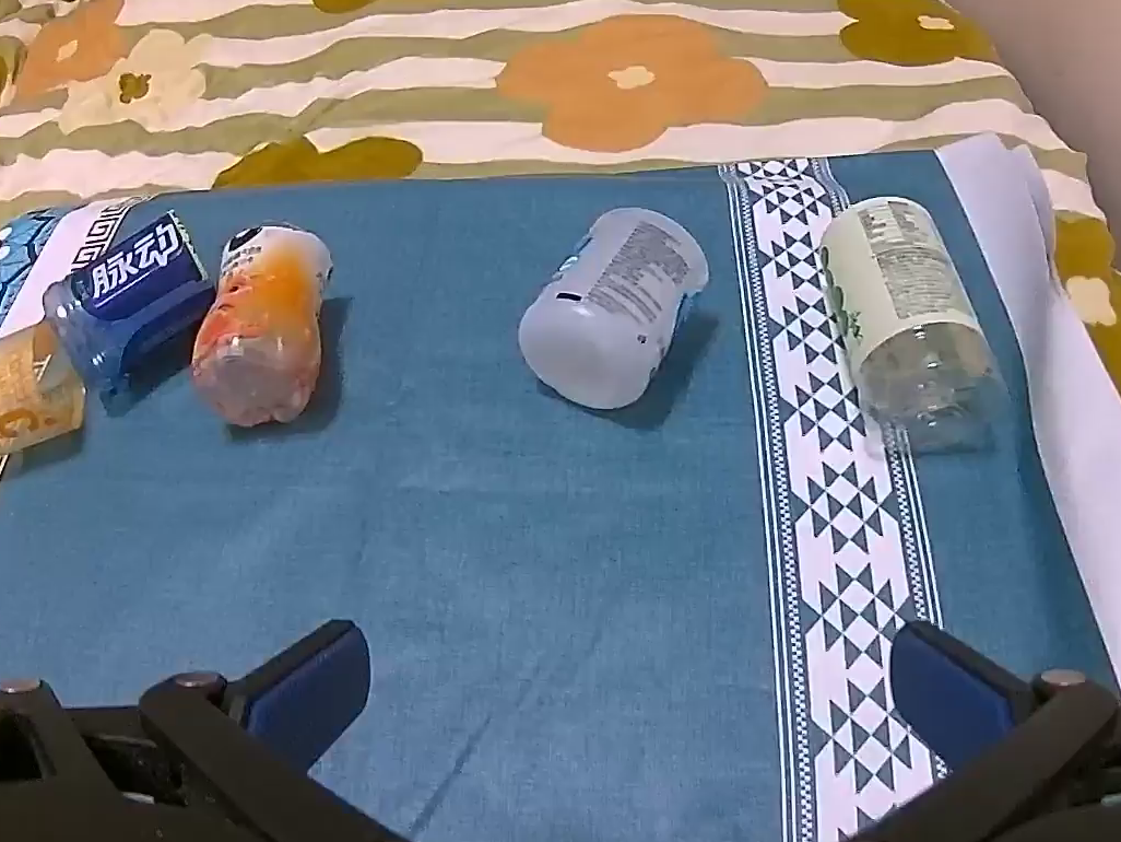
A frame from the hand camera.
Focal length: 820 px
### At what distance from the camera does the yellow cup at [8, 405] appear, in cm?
30.9cm

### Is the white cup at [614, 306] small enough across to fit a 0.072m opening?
yes

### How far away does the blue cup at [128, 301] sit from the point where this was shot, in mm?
338mm

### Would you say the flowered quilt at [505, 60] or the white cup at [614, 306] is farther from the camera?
the flowered quilt

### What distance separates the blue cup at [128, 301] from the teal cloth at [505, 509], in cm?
21.3cm

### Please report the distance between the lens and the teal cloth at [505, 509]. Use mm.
335mm

